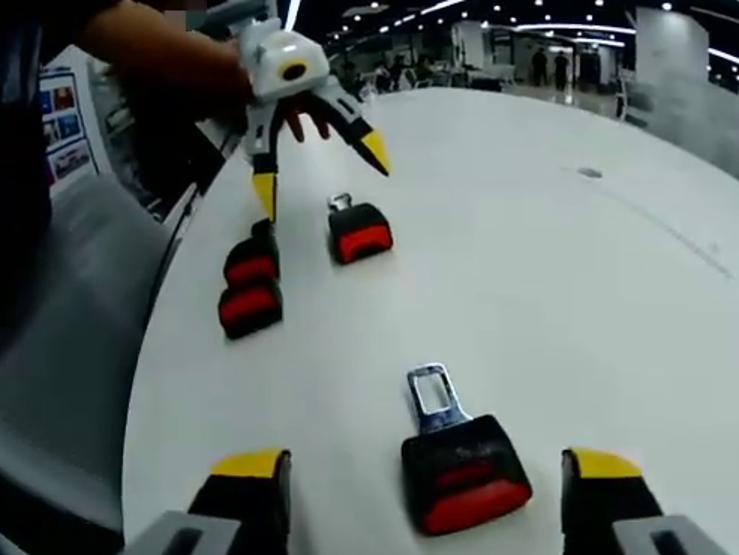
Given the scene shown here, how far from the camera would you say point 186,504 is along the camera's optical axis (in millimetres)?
132

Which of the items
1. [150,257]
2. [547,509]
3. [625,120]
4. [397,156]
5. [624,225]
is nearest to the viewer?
[547,509]

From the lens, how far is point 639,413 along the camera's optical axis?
0.115m

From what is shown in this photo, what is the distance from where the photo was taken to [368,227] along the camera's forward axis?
0.263m

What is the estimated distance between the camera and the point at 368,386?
6.99 inches

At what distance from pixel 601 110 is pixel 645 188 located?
16.963ft

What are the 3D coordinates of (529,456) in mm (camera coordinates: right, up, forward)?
(76, -86, 121)

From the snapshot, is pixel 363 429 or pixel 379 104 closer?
pixel 363 429

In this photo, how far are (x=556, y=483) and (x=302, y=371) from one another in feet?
0.537

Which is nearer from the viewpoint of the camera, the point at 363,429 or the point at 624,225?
the point at 363,429

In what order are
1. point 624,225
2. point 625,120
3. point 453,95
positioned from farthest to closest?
point 625,120 > point 453,95 > point 624,225

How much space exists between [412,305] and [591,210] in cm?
24.1

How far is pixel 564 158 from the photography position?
1.375ft

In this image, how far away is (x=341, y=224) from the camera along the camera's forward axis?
0.911 feet

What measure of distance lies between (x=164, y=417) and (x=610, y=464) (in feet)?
0.884

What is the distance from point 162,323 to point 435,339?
0.910ft

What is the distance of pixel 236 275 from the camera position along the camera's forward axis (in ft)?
0.853

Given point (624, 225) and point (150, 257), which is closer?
point (624, 225)

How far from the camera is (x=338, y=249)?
272 mm

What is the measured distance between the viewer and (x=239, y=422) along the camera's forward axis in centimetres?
17.4

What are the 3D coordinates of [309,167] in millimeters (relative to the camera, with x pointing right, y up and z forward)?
(-117, 210, 572)

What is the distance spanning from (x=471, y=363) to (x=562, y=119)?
84.4 cm

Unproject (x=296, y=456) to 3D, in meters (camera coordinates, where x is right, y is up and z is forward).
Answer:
(-0.043, -0.096, 0.150)
